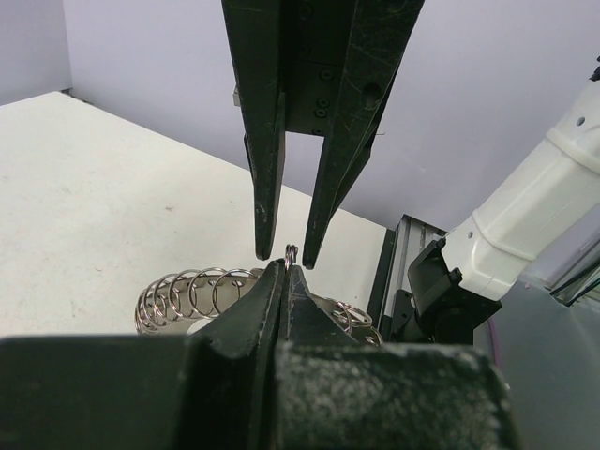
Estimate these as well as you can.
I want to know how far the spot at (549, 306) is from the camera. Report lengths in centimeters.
I'd say 60.1 centimeters.

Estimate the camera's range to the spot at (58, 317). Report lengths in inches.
Estimated at 14.6 inches.

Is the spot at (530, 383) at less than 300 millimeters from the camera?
No.

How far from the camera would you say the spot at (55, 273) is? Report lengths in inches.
Close to 16.1 inches.

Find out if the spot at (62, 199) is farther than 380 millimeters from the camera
Yes.

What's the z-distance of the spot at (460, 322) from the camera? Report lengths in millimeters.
The depth is 346 millimeters.

